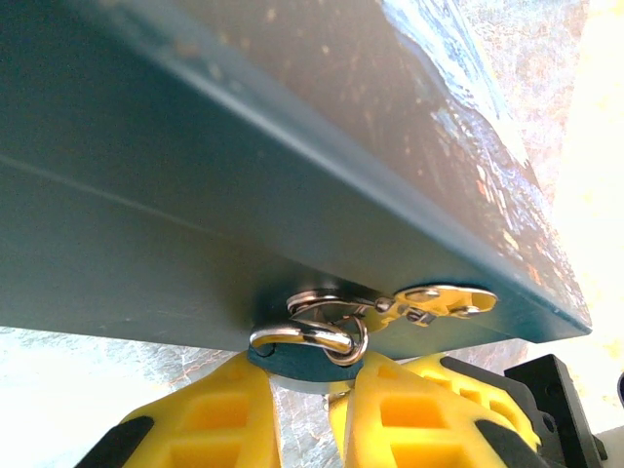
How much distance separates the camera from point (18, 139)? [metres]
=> 0.035 m
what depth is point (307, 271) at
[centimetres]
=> 6.8 cm
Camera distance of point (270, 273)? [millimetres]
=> 67 mm
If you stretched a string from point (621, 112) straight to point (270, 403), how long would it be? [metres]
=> 0.703 m
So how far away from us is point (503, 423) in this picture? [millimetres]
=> 62 mm
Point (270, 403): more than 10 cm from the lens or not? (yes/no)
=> no
